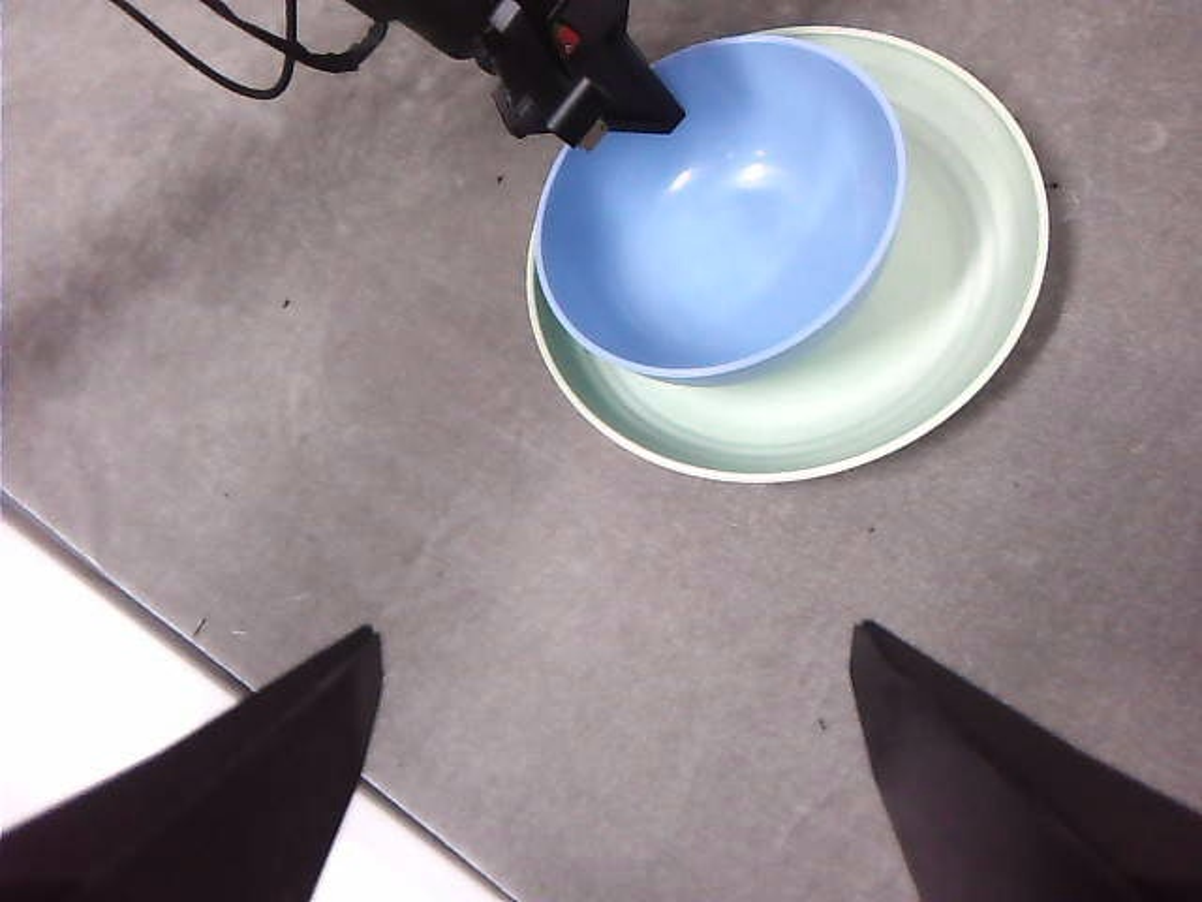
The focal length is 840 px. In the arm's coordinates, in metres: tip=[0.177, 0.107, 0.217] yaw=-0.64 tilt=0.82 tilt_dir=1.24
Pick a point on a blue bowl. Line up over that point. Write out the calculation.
Blue bowl: at (703, 245)
Spot straight below the gripper: (788, 745)
Offset right in the image ≈ -0.019 m
Offset up in the image ≈ 0.201 m
Image right, in the arm's axes = (cos(yaw), sin(yaw)) = (cos(-0.64), sin(-0.64)) = (0.802, -0.597)
Image up, in the arm's axes = (-sin(yaw), cos(yaw)) = (0.597, 0.802)
Move = offset right * image right + offset up * image up = -0.019 * (0.802, -0.597) + 0.201 * (0.597, 0.802) = (0.105, 0.173) m
New position = tip + move = (0.177, 0.107) + (0.105, 0.173) = (0.282, 0.280) m
Distance to move = sqrt(0.105^2 + 0.173^2) = 0.202 m
Lined up to begin with (within 0.02 m)? 0.202 >= 0.02, so no
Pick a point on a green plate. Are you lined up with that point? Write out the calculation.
Green plate: at (904, 357)
Spot straight below the gripper: (788, 745)
Offset right in the image ≈ 0.056 m
Offset up in the image ≈ 0.141 m
Image right, in the arm's axes = (cos(yaw), sin(yaw)) = (cos(-0.64), sin(-0.64)) = (0.802, -0.597)
Image up, in the arm's axes = (-sin(yaw), cos(yaw)) = (0.597, 0.802)
Move = offset right * image right + offset up * image up = 0.056 * (0.802, -0.597) + 0.141 * (0.597, 0.802) = (0.129, 0.080) m
New position = tip + move = (0.177, 0.107) + (0.129, 0.080) = (0.306, 0.187) m
Distance to move = sqrt(0.129^2 + 0.080^2) = 0.152 m
Lined up (within 0.02 m)? 0.152 >= 0.02, so no
